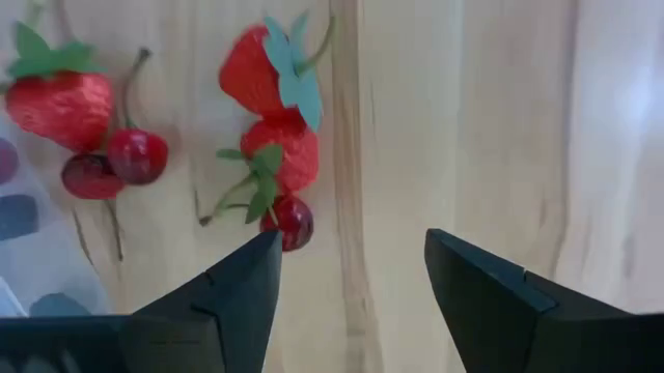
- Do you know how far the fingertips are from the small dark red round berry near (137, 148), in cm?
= 9.2
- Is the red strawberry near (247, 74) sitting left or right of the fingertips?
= left
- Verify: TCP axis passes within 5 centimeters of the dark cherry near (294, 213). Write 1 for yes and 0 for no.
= 1
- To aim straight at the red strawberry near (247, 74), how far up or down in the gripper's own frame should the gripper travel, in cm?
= 5.1 up
